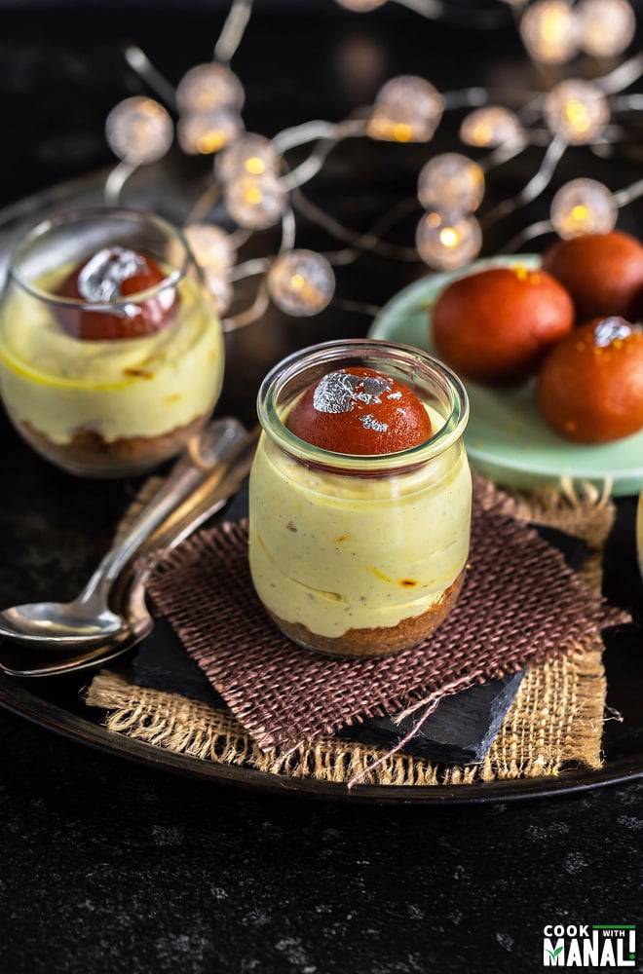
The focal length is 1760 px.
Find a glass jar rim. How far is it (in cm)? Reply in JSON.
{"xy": [357, 352], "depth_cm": 53.7}
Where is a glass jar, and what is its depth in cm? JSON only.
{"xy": [360, 512], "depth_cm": 49.3}
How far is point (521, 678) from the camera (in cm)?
53.0
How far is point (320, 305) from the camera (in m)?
0.685
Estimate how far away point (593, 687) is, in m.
0.530
